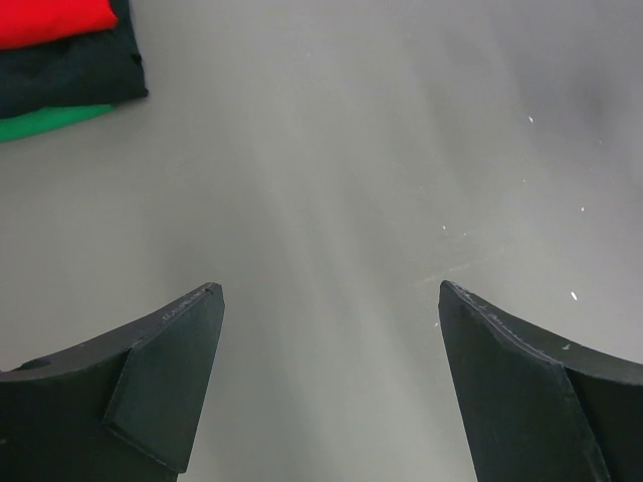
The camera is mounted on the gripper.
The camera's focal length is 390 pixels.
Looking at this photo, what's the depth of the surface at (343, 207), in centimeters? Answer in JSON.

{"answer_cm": 37.6}

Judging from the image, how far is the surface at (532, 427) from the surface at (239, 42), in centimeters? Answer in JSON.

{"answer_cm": 42.3}

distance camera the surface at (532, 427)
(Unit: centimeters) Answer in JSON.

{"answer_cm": 7.8}

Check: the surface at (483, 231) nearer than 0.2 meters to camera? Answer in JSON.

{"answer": false}

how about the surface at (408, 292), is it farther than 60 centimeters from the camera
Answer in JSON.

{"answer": false}

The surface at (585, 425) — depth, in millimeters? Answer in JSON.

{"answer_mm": 62}

